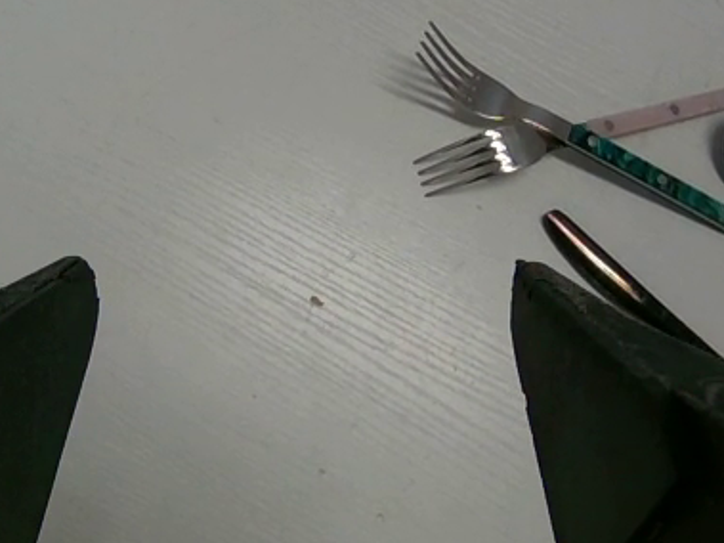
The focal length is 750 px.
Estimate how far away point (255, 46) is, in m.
0.403
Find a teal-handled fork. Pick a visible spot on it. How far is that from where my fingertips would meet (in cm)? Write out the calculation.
Where the fingertips would meet: pixel (300, 275), depth ≈ 14.9 cm
Teal-handled fork: pixel (480, 92), depth ≈ 41.1 cm
Ahead = object depth - fingertip depth = 41.1 - 14.9 = 26.2 cm
Right of the fingertips ≈ 8.9 cm
Down from the fingertips ≈ -7.0 cm
Straight-line distance = sqrt(ahead^2 + right^2 + down^2) = sqrt(26.2^2 + 8.9^2 + (-7.0)^2) = 28.5 cm
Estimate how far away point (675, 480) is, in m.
0.078
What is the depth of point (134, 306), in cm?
35.7
